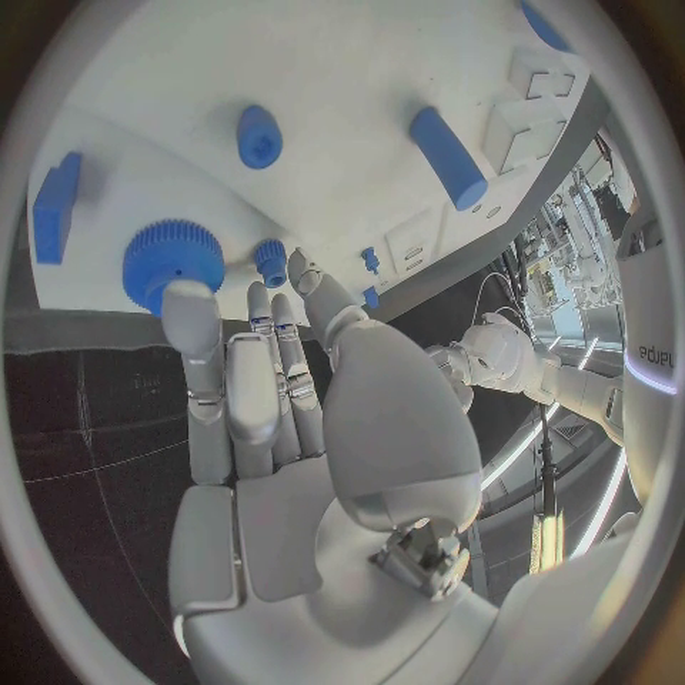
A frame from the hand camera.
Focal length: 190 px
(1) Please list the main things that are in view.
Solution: The view contains a grey robotic hand, a white board, blue gears and other blue parts, another robotic arm, part of a white robot body, and strip lights.
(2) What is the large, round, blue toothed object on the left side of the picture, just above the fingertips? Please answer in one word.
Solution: Gear
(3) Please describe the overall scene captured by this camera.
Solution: A grey robotic hand reaches towards a white board on which several blue parts are placed, including toothed gears and rounded or rectangular pieces. To the right, another robotic arm and the white body of a robot are visible, with bright strip lights and cluttered equipment in the background. The view is circular and distorted, as through a wide-angle lens.
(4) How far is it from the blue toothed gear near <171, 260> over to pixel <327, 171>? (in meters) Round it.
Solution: 0.08 m
